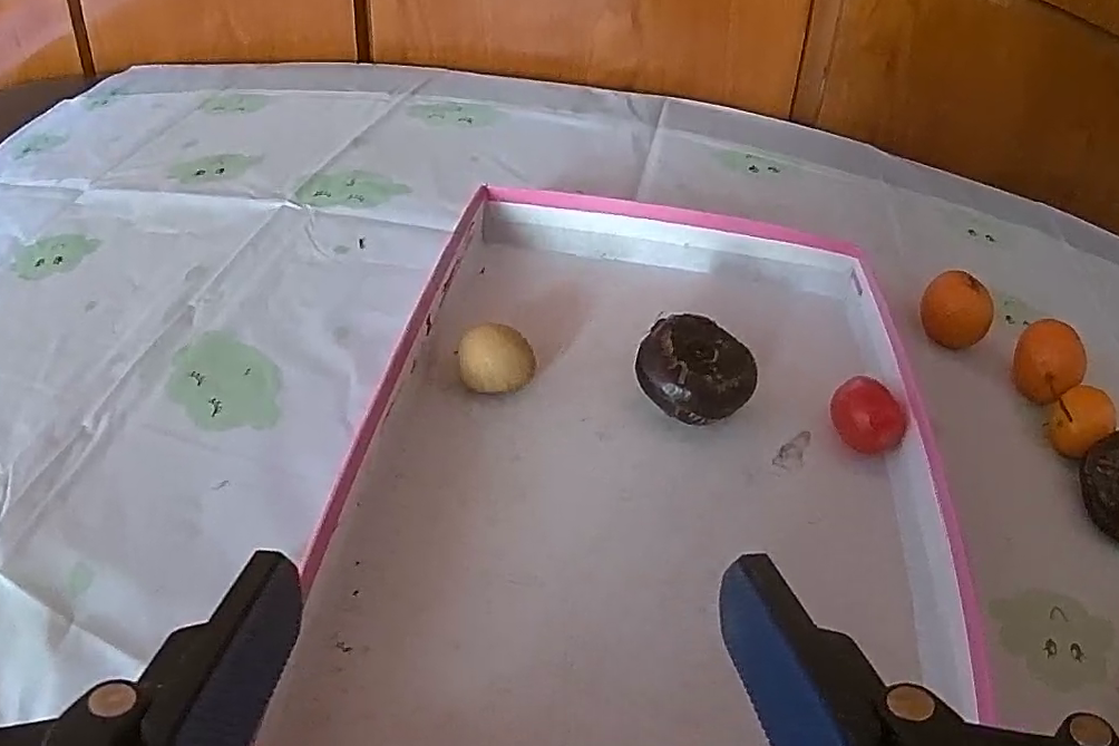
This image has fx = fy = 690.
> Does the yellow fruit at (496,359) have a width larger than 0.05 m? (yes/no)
No.
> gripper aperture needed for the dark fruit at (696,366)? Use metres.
Around 0.044 m.
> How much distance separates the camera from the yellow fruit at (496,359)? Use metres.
Around 0.247 m.
